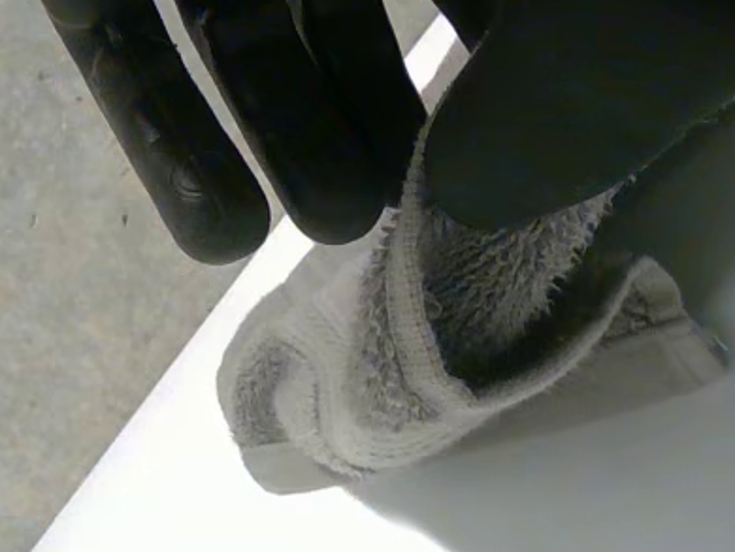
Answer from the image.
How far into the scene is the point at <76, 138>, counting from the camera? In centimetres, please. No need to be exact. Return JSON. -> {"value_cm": 58}
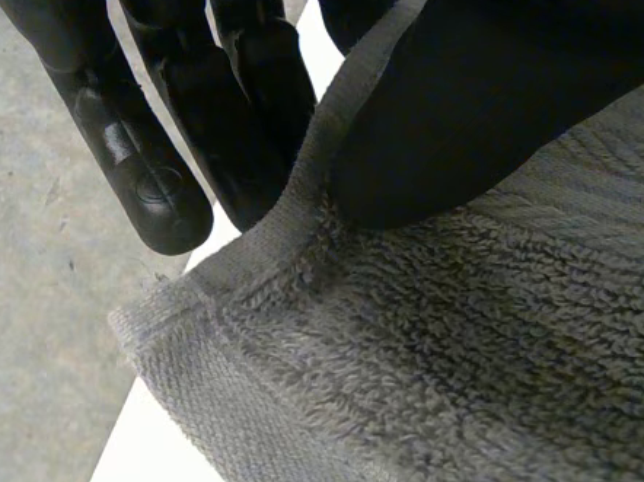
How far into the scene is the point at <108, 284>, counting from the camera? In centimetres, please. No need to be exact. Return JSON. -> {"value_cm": 55}
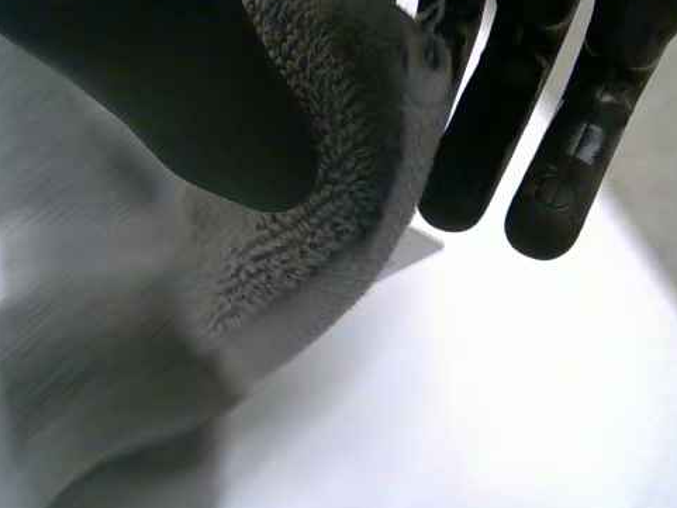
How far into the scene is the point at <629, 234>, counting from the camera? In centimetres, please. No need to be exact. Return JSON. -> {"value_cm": 64}
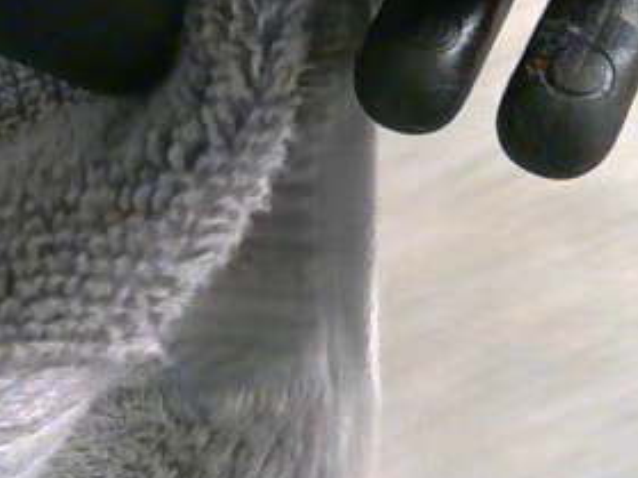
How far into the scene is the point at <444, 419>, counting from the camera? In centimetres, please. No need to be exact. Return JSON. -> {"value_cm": 58}
